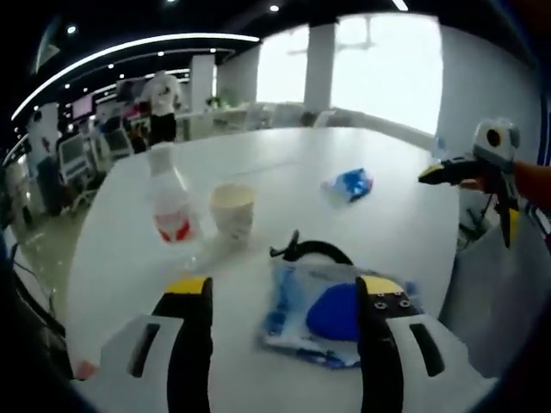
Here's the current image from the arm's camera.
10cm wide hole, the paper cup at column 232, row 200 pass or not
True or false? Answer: true
